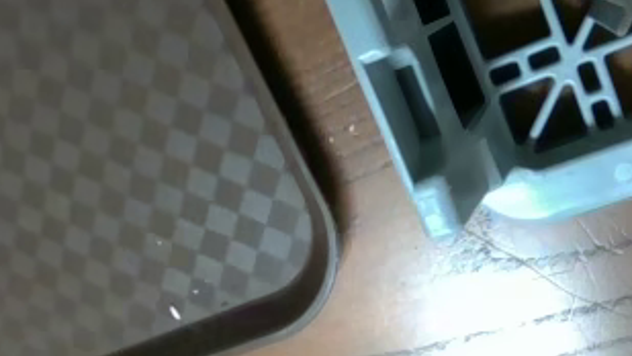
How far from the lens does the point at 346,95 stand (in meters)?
0.255

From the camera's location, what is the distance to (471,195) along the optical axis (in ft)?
0.545

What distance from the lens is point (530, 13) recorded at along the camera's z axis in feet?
0.729

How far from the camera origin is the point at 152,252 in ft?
0.992

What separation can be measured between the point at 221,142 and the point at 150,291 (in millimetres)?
82

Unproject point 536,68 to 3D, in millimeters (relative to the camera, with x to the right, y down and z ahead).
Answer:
(75, -37, 217)

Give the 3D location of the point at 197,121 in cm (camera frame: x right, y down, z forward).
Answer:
(-4.7, -2.3, 27.6)

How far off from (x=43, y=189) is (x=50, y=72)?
0.054m

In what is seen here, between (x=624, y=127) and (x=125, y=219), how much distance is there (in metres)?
0.209

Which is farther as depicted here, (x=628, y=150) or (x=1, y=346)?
(x=1, y=346)

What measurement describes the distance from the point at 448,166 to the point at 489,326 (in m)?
0.132

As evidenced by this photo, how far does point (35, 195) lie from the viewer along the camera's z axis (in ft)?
1.025

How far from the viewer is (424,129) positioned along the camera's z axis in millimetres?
162

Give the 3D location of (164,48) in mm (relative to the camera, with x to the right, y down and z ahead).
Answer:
(-60, -52, 271)

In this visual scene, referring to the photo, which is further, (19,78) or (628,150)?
(19,78)

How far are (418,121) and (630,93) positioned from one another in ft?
0.338

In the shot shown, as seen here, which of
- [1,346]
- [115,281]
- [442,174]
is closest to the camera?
[442,174]

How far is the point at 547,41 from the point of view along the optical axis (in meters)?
0.210

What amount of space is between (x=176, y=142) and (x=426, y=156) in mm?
150

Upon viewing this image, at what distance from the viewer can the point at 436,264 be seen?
0.866 feet

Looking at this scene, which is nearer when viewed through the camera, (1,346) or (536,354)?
(536,354)

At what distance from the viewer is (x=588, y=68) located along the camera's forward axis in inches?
8.38

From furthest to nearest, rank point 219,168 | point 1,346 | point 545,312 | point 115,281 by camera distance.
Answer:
point 1,346 > point 115,281 > point 219,168 > point 545,312
